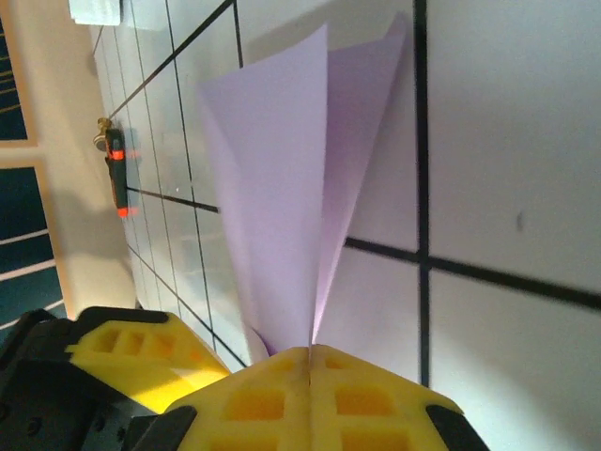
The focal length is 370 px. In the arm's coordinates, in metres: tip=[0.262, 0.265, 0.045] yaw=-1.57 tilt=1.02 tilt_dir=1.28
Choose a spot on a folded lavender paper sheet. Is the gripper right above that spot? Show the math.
Folded lavender paper sheet: pixel (282, 187)
Going straight down, the gripper lands at: (404, 329)
Offset right in the picture ≈ -0.052 m
Offset up in the picture ≈ 0.039 m
Picture right, in the arm's axes = (cos(yaw), sin(yaw)) = (cos(-1.57), sin(-1.57)) = (0.001, -1.000)
Picture up, in the arm's axes = (-sin(yaw), cos(yaw)) = (1.000, 0.001)
Move = offset right × picture right + offset up × picture up = -0.052 × (0.001, -1.000) + 0.039 × (1.000, 0.001) = (0.039, 0.052) m
Target = tip + move = (0.262, 0.265) + (0.039, 0.052) = (0.301, 0.317) m
Distance to move = √(0.039² + 0.052²) = 0.065 m
Lined up (within 0.02 m)? 0.065 ≥ 0.02, so no
